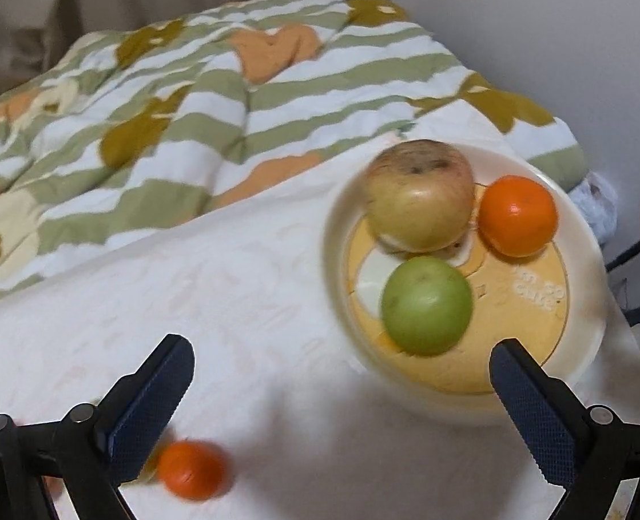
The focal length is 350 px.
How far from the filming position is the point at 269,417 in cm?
19.0

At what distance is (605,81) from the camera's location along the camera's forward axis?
0.45 meters

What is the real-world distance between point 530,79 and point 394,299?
0.80 metres

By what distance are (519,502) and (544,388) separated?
5.97 inches

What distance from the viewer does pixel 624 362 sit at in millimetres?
173

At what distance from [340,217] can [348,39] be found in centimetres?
67.9

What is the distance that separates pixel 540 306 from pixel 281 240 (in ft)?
0.62

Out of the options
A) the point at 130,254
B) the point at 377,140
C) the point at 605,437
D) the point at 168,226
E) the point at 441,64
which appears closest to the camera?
the point at 605,437

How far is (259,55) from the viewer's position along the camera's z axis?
25.25 inches

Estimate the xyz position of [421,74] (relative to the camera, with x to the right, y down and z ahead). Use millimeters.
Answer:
(203, -379, 628)

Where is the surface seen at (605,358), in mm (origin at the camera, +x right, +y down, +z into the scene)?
(199, 74, 181)

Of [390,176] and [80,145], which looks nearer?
[390,176]

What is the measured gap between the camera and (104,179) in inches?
21.17

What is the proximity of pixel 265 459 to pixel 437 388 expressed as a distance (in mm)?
107

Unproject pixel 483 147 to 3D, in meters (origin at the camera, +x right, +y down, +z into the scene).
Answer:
(0.123, -0.084, 0.238)

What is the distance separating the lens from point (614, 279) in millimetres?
604

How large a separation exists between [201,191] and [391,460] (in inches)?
16.31

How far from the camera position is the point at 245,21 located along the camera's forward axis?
2.575 ft

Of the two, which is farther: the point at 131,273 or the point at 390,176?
the point at 131,273

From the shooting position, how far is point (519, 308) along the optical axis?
8.17 inches

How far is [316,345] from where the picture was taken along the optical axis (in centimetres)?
21.1

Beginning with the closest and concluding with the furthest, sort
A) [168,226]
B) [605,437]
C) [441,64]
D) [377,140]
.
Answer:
1. [605,437]
2. [377,140]
3. [168,226]
4. [441,64]

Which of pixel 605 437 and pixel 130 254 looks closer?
pixel 605 437
